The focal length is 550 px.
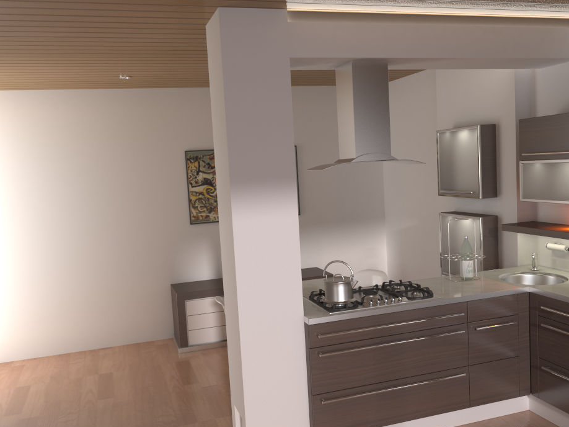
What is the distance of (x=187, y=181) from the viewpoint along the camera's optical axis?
19.5 ft

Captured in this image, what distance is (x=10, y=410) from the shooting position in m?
4.34

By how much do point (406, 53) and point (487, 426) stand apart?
8.20 ft

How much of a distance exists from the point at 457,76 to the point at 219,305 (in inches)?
124

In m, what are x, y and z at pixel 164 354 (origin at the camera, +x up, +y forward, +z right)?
(-1.41, 5.48, -1.20)

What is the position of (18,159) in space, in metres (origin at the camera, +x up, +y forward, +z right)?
(0.54, 5.43, -2.64)

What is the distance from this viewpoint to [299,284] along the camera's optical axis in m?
3.29

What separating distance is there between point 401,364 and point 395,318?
300 millimetres

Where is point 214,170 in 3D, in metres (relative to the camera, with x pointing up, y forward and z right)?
(0.47, 6.03, -0.77)

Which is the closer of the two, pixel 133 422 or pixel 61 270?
pixel 133 422

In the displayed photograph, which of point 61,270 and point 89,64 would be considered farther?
point 61,270

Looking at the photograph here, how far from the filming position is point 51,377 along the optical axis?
502 cm

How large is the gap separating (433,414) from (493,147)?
7.24ft

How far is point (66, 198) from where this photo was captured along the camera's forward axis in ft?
18.3

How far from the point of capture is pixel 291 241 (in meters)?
3.26

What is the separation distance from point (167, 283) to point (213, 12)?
354 cm

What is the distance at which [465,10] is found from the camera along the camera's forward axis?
11.3 ft

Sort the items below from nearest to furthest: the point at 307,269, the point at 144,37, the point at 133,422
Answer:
the point at 144,37 → the point at 133,422 → the point at 307,269

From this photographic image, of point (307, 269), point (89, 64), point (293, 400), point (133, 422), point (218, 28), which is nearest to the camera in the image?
point (218, 28)

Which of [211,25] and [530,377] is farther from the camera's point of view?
[530,377]

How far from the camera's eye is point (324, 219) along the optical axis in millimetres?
6491

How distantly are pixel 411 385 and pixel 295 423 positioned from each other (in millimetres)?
766

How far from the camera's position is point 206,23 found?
336 cm
